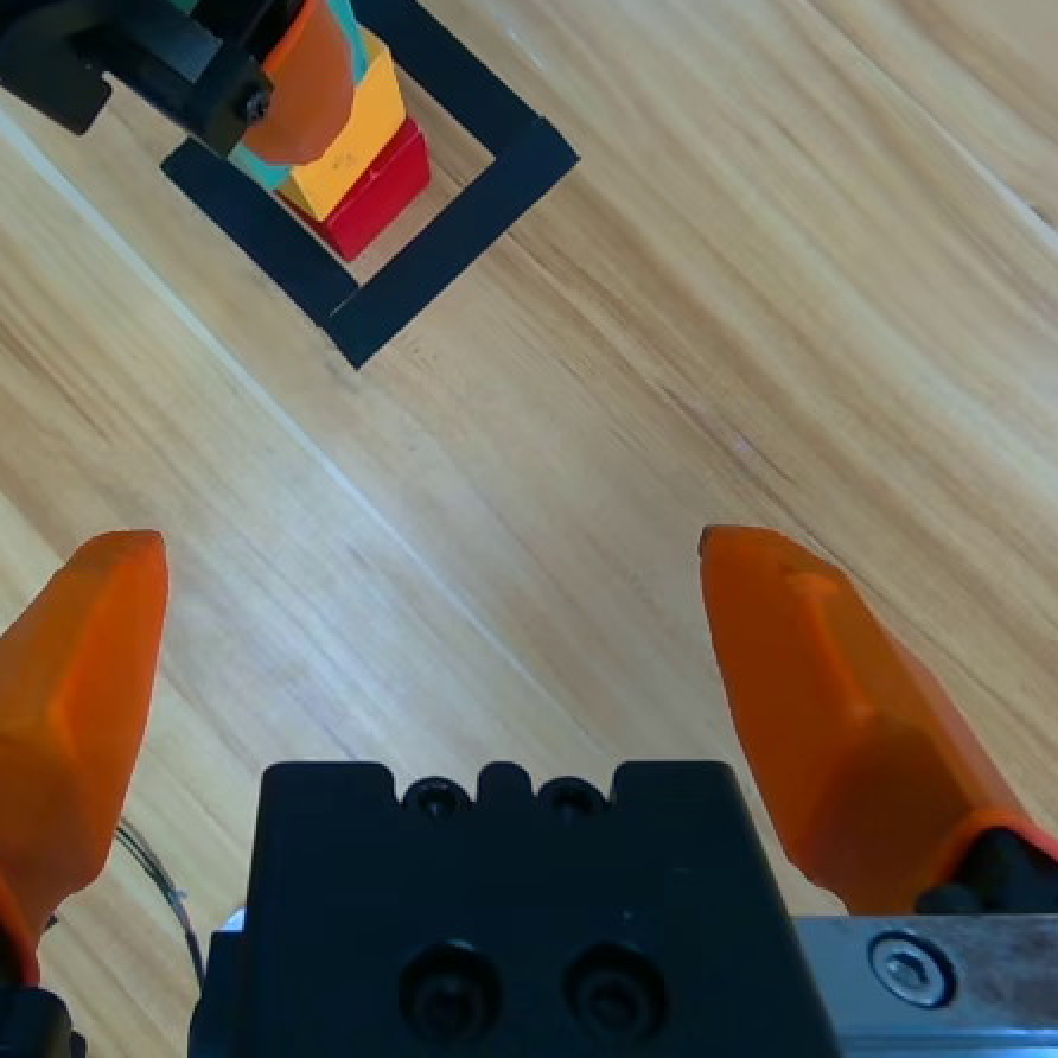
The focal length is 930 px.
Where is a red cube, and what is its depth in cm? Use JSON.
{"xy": [385, 174], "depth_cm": 27.9}
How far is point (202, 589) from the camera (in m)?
0.32
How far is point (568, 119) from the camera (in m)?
0.31
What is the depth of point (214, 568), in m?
0.32
